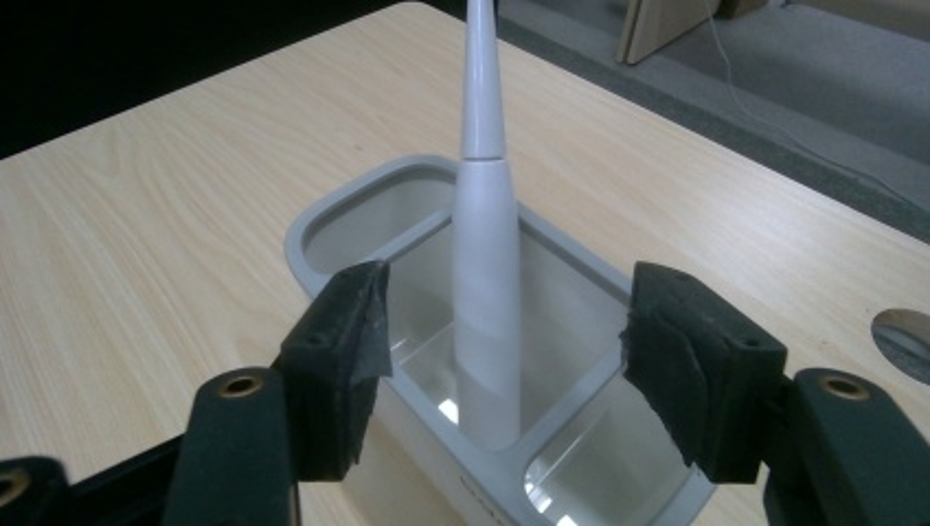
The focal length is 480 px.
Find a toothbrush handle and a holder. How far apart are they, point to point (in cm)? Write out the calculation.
Toothbrush handle: at (488, 272), depth: about 15.9 cm
Holder: at (330, 235), depth: about 17.8 cm
Difference across the image: about 6.0 cm
Depth difference = 17.8 - 15.9 = 1.9 cm
Total distance = sqrt(difference across the image^2 + depth difference^2) = sqrt(6.0^2 + 1.9^2) = 6.3 cm
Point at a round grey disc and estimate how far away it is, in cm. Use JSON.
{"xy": [904, 329], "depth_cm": 27.9}
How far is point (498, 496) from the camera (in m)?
0.11
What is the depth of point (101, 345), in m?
0.27
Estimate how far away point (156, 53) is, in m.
0.49
